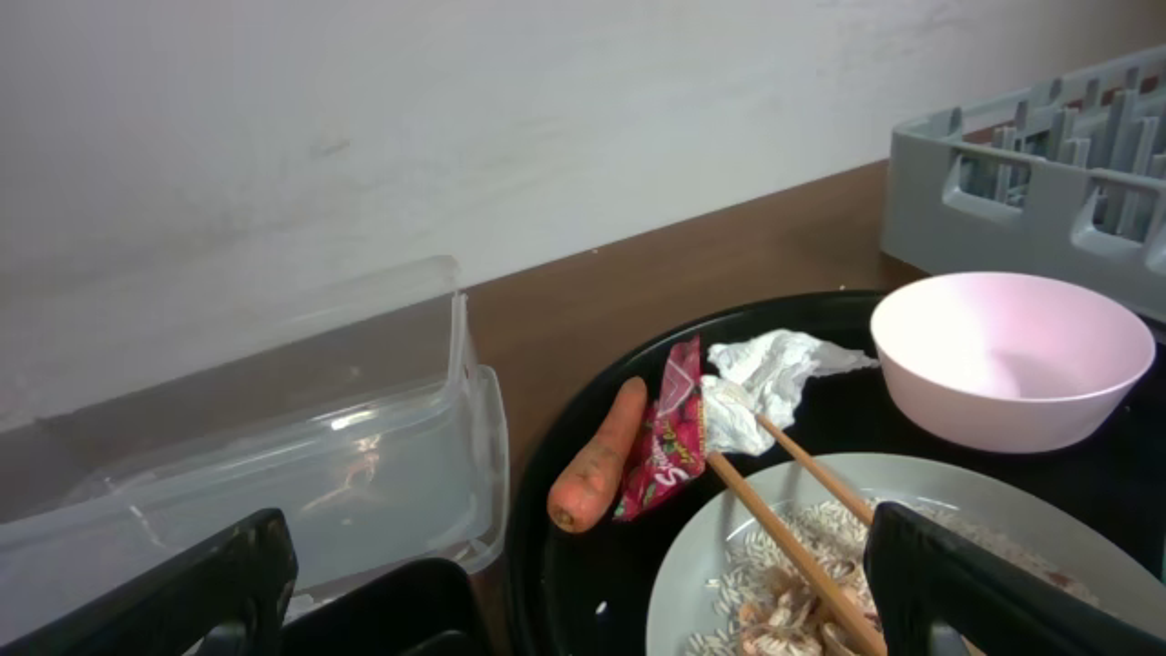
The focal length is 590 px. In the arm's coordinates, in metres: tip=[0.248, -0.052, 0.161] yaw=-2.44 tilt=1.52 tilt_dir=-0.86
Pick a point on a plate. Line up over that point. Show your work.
Plate: at (731, 565)
Where the gripper would land: below the picture
Error right in the picture ~ 0.037 m
Error up in the picture ~ 0.114 m
Picture right, in the arm's axes = (cos(yaw), sin(yaw)) = (cos(-2.44), sin(-2.44)) = (-0.764, -0.645)
Picture up, in the arm's axes = (-sin(yaw), cos(yaw)) = (0.645, -0.764)
Move = error right * picture right + error up * picture up = 0.037 * (-0.764, -0.645) + 0.114 * (0.645, -0.764) = (0.045, -0.111) m
Target = tip + move = (0.248, -0.052) + (0.045, -0.111) = (0.293, -0.163) m
Distance to move = sqrt(0.045**2 + (-0.111)**2) = 0.120 m
Lined up before moving (within 0.02 m)? 0.120 >= 0.02, so no
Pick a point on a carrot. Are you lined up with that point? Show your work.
Carrot: at (598, 454)
Where the gripper would land: below the picture
Error right in the picture ~ -0.019 m
Error up in the picture ~ 0.180 m
Picture right, in the arm's axes = (cos(yaw), sin(yaw)) = (cos(-2.44), sin(-2.44)) = (-0.764, -0.645)
Picture up, in the arm's axes = (-sin(yaw), cos(yaw)) = (0.645, -0.764)
Move = error right * picture right + error up * picture up = -0.019 * (-0.764, -0.645) + 0.180 * (0.645, -0.764) = (0.131, -0.125) m
Target = tip + move = (0.248, -0.052) + (0.131, -0.125) = (0.379, -0.177) m
Distance to move = sqrt(0.131**2 + (-0.125)**2) = 0.181 m
Lined up (within 0.02 m)? 0.181 >= 0.02, so no
